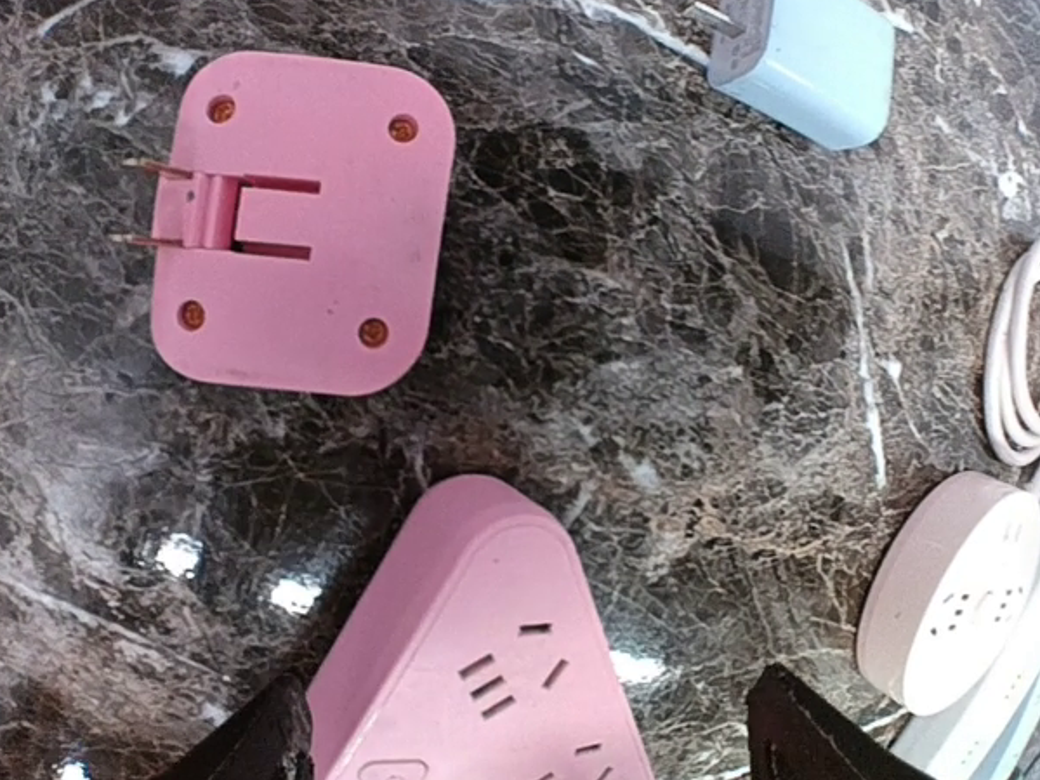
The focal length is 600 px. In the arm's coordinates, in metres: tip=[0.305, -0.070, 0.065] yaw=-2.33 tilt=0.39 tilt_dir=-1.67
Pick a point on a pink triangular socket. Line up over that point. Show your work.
Pink triangular socket: pixel (481, 669)
Where the gripper would land: (501, 649)
Gap right in the picture ≈ -0.004 m
Gap up in the picture ≈ -0.003 m
Picture right, in the arm's axes = (cos(yaw), sin(yaw)) = (cos(-2.33), sin(-2.33)) = (-0.688, -0.725)
Picture up, in the arm's axes = (-sin(yaw), cos(yaw)) = (0.725, -0.688)
Move = gap right · picture right + gap up · picture up = -0.004 · (-0.688, -0.725) + (-0.003) · (0.725, -0.688) = (0.001, 0.005) m
Goal = tip + move = (0.305, -0.070) + (0.001, 0.005) = (0.306, -0.065) m
Length of the move = √(0.001² + 0.005²) = 0.005 m
Already lined up (within 0.02 m)? 0.005 < 0.02, so yes
